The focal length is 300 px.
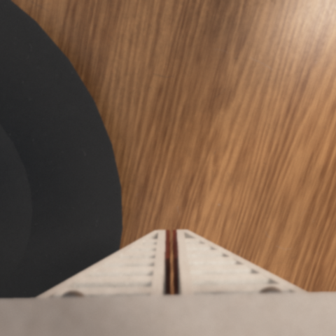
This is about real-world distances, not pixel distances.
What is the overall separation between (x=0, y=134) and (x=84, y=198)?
0.201 ft

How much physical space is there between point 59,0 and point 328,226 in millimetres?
201

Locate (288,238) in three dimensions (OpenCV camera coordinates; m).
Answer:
(0.074, 0.043, 0.184)

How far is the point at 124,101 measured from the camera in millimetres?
172

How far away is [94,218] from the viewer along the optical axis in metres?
0.169

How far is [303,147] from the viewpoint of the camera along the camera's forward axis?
0.174 metres

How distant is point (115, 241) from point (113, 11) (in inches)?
4.93

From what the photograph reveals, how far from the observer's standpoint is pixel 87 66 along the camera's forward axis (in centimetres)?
16.9

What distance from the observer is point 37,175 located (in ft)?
0.572

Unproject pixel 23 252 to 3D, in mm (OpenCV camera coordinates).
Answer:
(-88, 52, 186)

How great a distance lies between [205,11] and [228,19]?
0.013 meters

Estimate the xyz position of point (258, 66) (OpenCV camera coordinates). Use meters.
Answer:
(0.050, -0.056, 0.166)

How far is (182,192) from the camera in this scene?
18.1 cm

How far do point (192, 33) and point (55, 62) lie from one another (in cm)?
7.3

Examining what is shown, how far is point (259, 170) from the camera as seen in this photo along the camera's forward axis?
0.177 metres

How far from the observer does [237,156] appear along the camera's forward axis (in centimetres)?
17.6

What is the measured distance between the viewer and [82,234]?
173 mm
